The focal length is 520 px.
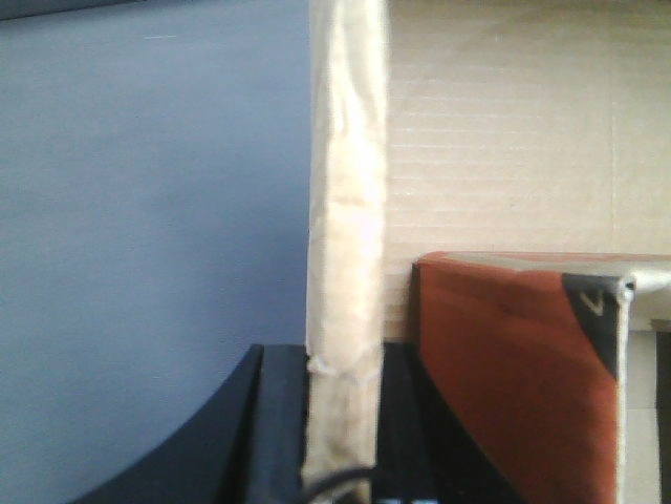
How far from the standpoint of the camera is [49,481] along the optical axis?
440 mm

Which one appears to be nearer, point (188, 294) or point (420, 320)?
point (420, 320)

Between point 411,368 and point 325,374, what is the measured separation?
20 millimetres

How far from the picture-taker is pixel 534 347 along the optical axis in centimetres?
12.5

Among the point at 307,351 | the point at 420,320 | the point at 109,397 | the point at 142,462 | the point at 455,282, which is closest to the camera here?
the point at 142,462

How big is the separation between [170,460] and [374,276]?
4.2cm

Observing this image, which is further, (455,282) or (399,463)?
(455,282)

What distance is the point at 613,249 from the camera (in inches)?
10.63

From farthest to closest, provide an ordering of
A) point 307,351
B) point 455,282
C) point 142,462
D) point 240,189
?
point 240,189 → point 455,282 → point 307,351 → point 142,462

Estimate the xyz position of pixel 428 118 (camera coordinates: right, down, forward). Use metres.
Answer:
(0.053, -0.055, 0.258)

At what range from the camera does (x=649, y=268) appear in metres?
0.111

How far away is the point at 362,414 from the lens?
3.32 inches

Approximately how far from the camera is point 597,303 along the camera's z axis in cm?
10.5

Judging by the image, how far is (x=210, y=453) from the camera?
74mm

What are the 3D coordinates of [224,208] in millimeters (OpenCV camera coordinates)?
(-112, -24, 596)

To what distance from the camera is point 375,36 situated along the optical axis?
3.53 inches

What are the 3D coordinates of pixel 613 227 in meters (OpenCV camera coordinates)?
(0.153, -0.001, 0.274)

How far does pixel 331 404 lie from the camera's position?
0.279 ft

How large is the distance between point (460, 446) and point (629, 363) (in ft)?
0.670

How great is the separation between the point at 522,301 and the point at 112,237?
1.679 feet

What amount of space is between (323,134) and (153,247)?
502 mm
